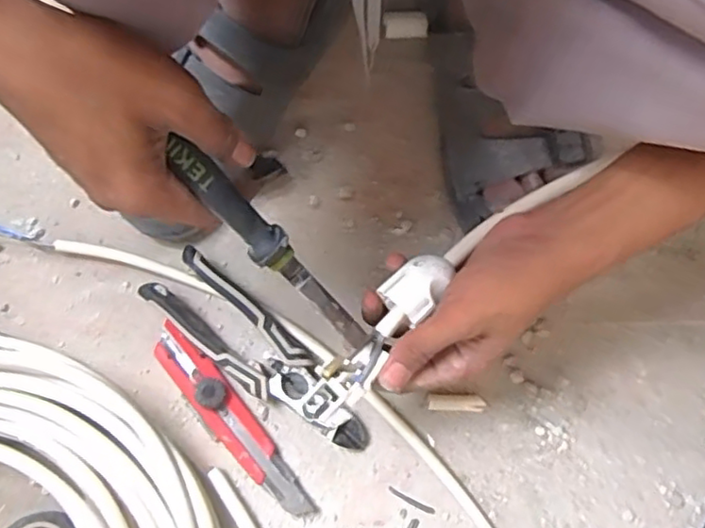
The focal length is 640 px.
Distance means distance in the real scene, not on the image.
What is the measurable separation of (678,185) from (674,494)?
24.6 cm

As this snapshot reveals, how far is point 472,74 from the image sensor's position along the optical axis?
46.6cm

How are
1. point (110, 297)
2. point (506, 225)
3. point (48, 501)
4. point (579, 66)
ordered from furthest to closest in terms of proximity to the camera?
point (110, 297), point (48, 501), point (506, 225), point (579, 66)

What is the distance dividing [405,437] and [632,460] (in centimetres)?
16.3

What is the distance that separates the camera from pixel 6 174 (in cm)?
49.2

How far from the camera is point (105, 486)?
1.319 ft

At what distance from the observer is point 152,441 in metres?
0.40

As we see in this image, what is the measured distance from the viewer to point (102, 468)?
401 millimetres

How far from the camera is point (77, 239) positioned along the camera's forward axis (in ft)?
1.58

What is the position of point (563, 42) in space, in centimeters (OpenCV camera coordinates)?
(10.8, -11.3, 34.5)

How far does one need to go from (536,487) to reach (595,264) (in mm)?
194

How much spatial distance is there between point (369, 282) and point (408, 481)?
0.15 meters

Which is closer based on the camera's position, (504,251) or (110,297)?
(504,251)

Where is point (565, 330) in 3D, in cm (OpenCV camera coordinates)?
(15.8, 5.1, 48.4)

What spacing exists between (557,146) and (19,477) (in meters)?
0.45

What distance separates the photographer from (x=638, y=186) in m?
0.34

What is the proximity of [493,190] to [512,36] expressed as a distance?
0.12 meters

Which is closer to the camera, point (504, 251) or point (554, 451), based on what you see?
point (504, 251)

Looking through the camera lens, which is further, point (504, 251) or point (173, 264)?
point (173, 264)

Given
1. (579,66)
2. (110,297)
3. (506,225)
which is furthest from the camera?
(110,297)

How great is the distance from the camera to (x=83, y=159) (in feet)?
0.92

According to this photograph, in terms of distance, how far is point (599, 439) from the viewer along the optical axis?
467 millimetres

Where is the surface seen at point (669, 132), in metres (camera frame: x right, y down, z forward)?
(0.134, -0.055, 0.286)
